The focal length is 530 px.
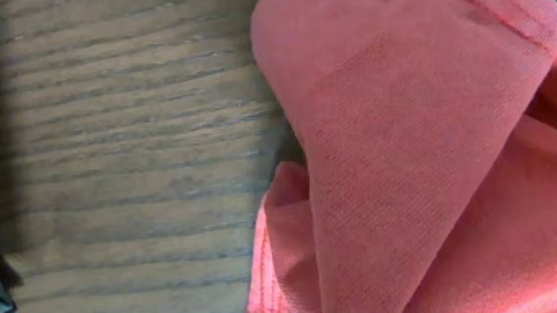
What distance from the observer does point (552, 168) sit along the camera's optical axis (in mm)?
161

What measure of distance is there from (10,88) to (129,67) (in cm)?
4.3

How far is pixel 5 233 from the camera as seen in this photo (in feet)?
0.660

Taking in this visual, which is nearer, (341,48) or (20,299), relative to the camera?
(341,48)

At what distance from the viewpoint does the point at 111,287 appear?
197 mm

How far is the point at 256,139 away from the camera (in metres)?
0.183

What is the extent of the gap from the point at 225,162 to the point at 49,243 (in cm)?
7.2

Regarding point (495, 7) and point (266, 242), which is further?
point (266, 242)

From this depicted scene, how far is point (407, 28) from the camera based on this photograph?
0.156 metres

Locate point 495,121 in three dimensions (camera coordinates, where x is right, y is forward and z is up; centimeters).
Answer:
(6.3, 14.9, 1.0)

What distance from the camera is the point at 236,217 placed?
0.614 feet

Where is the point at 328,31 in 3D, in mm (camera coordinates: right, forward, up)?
(15, 162, 37)

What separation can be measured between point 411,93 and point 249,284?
0.088 meters

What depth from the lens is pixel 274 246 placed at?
178mm

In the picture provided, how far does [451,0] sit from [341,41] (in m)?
0.035

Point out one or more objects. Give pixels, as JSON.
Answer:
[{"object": "cone", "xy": [404, 126]}]

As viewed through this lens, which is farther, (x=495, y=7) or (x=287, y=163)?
(x=287, y=163)

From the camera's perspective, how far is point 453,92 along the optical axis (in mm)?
151
